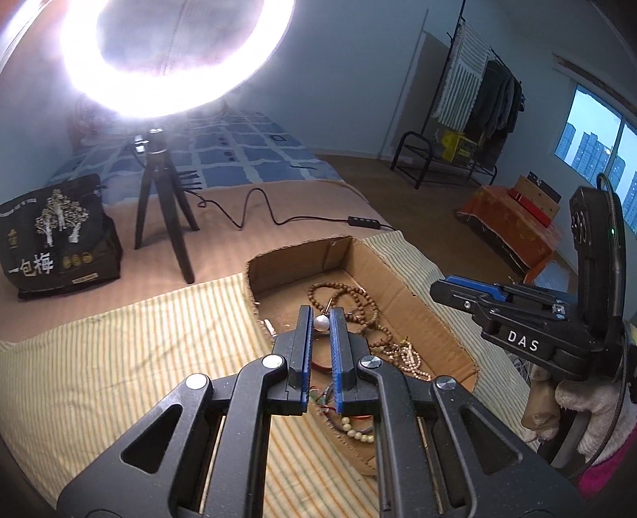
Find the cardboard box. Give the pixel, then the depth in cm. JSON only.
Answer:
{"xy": [419, 305], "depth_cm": 27.9}

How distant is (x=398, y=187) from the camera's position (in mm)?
1643

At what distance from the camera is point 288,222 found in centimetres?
45.0

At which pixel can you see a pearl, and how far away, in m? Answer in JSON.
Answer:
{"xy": [321, 323], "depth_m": 0.125}

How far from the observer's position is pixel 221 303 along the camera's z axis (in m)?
0.285

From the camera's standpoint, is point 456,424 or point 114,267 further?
point 114,267

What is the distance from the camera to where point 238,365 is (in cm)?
23.0

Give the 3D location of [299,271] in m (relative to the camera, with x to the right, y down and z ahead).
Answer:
(-0.026, 0.026, 0.327)

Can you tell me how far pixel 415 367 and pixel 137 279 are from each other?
386 mm

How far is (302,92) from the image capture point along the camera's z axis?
1.387 meters

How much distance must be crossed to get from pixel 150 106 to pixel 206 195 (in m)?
0.293

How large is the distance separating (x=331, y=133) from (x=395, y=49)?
900 millimetres

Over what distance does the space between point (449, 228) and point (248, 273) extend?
141.5cm

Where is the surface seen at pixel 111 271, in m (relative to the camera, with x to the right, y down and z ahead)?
(-0.290, 0.028, 0.251)

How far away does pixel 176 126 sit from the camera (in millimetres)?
799

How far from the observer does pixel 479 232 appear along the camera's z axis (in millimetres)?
1394

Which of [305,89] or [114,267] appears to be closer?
[114,267]

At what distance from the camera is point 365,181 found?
157.2 cm

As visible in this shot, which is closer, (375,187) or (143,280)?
(143,280)
